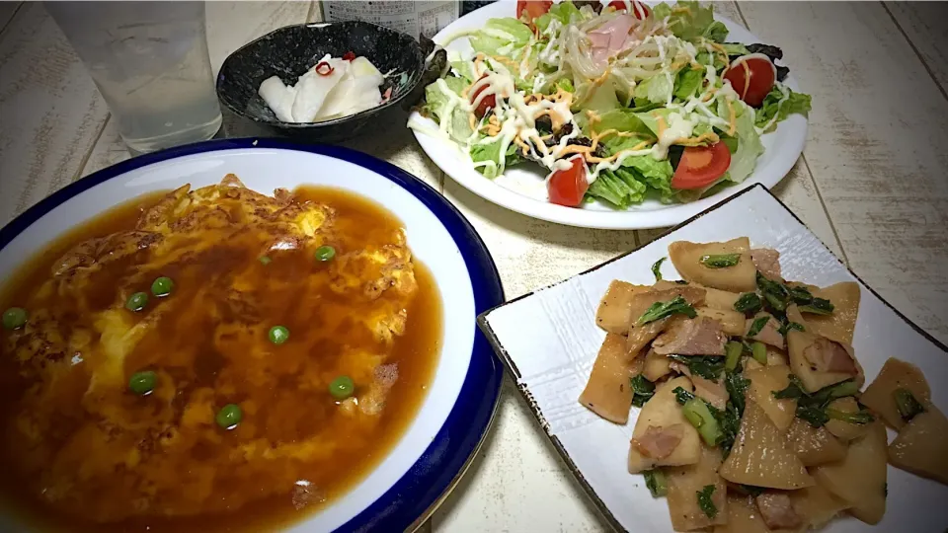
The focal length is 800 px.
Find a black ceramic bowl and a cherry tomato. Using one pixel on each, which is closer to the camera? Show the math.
Black ceramic bowl: at (304, 56), depth ≈ 48.9 cm
Cherry tomato: at (701, 166), depth ≈ 42.3 cm
Depths: 42.3 < 48.9
Answer: cherry tomato
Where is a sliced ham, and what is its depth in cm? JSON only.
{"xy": [691, 338], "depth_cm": 33.6}
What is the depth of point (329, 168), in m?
0.44
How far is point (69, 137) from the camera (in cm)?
49.3
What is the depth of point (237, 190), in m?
0.43
